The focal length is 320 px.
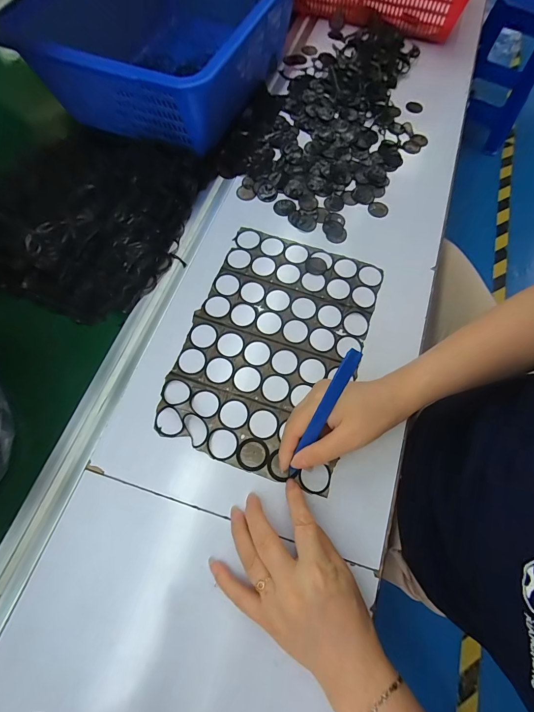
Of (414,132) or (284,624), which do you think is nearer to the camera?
(284,624)

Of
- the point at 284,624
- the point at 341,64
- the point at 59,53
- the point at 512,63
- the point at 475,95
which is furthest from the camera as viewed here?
the point at 512,63

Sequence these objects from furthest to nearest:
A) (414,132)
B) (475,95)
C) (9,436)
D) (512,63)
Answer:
(512,63) > (475,95) > (414,132) > (9,436)

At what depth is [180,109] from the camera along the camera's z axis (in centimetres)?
41.1

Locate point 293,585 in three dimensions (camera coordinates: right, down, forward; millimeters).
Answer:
(20, 176, 229)

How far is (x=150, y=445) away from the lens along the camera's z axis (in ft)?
1.058

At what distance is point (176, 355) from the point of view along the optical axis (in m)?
0.363

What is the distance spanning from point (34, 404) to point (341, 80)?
0.672 meters

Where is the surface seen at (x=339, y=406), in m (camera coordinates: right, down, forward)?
(0.062, 0.045, 0.268)

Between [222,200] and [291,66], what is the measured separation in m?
0.310

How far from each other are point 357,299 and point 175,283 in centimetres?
22.6

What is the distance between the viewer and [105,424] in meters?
0.332

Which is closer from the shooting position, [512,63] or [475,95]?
[475,95]

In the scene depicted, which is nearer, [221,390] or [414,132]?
[221,390]

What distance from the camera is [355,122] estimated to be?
521mm

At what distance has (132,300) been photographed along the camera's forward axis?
0.389m

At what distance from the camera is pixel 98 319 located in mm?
396

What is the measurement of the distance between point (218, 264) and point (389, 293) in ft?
1.132

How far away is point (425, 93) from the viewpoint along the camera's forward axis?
0.551m

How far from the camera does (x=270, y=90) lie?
0.551 meters

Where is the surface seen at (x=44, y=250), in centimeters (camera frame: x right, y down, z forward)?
(-27.0, -12.5, 40.7)

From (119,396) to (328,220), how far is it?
347mm

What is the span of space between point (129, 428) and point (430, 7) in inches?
31.80
